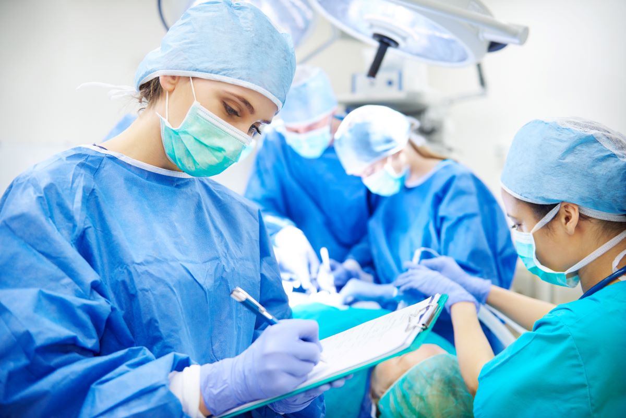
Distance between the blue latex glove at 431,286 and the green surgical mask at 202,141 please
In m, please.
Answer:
My estimate is 0.58 m.
